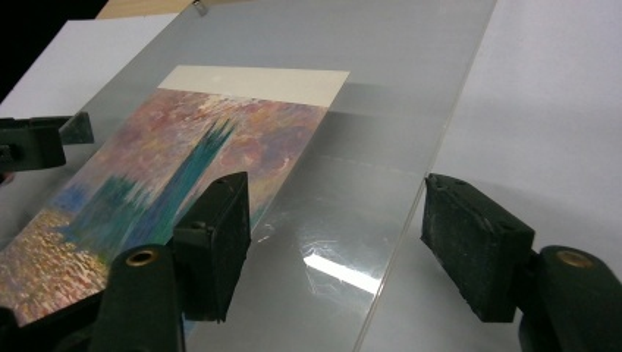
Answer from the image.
The camera sees the surface at x=144, y=148 at a depth of 0.162 meters.
The Euclidean distance from the surface at x=324, y=16 to the surface at x=219, y=229 measures 0.180 meters.
Subtracting the depth of the surface at x=219, y=229 from that of the surface at x=324, y=16 gives 0.136 meters.
